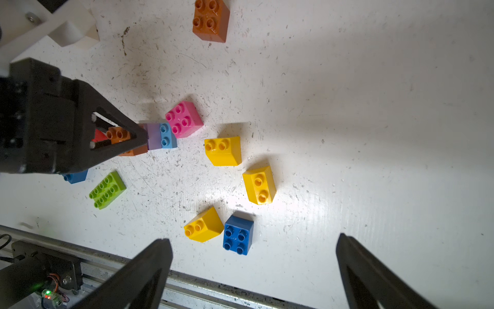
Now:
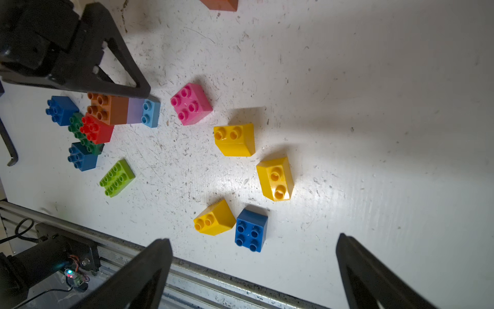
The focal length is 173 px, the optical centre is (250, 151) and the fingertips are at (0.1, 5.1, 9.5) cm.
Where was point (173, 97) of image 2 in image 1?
[167, 113]
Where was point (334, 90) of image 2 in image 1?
[307, 108]
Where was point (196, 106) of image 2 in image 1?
[189, 121]
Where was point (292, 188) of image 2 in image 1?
[274, 193]
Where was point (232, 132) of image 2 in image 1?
[221, 144]
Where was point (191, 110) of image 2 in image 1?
[184, 125]
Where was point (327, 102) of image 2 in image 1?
[301, 119]
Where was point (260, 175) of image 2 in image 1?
[246, 182]
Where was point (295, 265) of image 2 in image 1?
[279, 267]
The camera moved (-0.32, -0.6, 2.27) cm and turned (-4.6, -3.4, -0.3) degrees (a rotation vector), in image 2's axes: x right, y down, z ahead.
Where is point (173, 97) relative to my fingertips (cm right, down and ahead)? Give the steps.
In image 1: (167, 113)
Lens distortion: small
Corrected for the turn = (167, 113) rotated by (4.6, 3.4, 0.3) degrees = (178, 99)
Shift in x = 178 − 173 = 5 px, too small to triangulate
Depth by eye ≈ 18.4 cm
Right of the camera ≈ -8.2 cm
Down from the camera ≈ -5.3 cm
Offset = (right, down, depth) − fingertips = (-8.2, -5.3, 18.4) − (0.1, 5.1, 9.5) = (-8.3, -10.4, 8.9) cm
Between the fingers? no
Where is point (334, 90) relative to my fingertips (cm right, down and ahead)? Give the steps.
In image 1: (307, 108)
Lens distortion: small, but non-square pixels can throw off triangulation
Depth by eye ≈ 15.3 cm
Right of the camera ≈ 7.4 cm
Down from the camera ≈ -5.0 cm
Offset = (right, down, depth) − fingertips = (7.4, -5.0, 15.3) − (0.1, 5.1, 9.5) = (7.3, -10.1, 5.8) cm
Between the fingers? no
